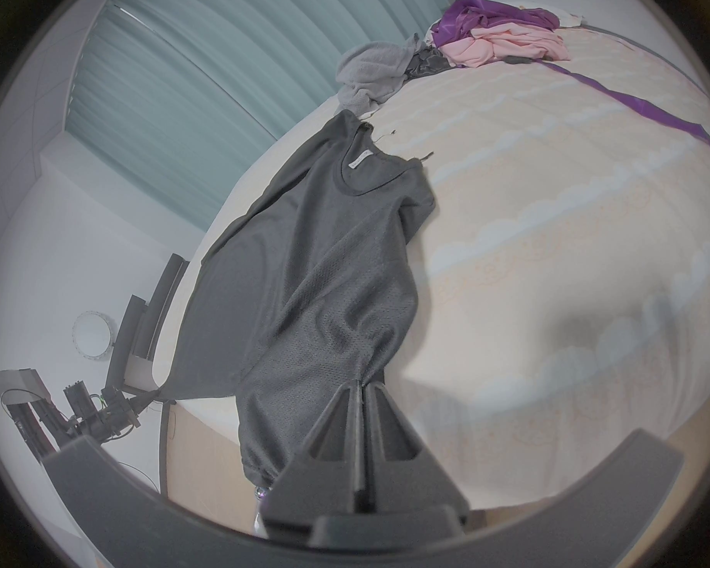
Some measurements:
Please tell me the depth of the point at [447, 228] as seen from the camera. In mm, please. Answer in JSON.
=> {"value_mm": 115}
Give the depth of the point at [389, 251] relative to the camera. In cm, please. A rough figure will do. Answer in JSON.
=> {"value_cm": 11}
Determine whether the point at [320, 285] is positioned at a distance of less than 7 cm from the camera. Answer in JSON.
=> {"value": false}
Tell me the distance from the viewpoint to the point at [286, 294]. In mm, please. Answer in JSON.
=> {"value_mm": 167}
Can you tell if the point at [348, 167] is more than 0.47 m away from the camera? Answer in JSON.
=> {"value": false}
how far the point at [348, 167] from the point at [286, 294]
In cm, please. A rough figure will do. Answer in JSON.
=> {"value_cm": 17}
